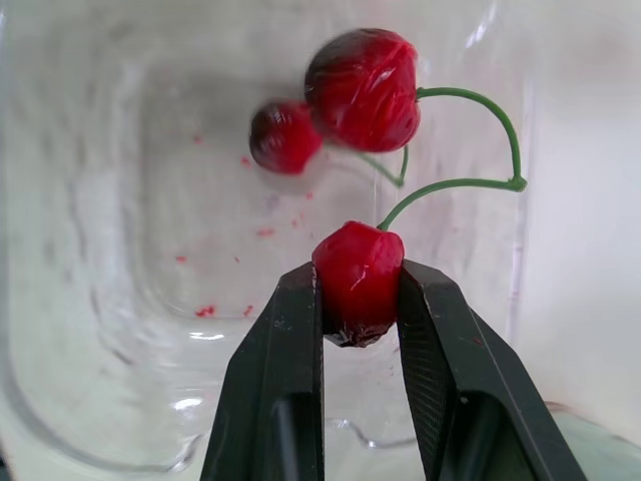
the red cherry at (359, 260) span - 0.03 m
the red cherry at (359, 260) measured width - 0.02 m
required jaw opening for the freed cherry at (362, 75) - 0.03 m
